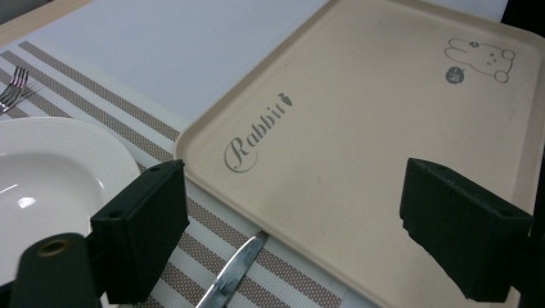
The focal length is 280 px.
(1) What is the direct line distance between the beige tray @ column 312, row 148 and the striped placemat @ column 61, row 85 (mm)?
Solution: 281
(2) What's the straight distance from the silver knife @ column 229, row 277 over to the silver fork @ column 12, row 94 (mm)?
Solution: 303
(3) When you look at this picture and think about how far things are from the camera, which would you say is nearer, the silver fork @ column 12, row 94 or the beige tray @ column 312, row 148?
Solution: beige tray
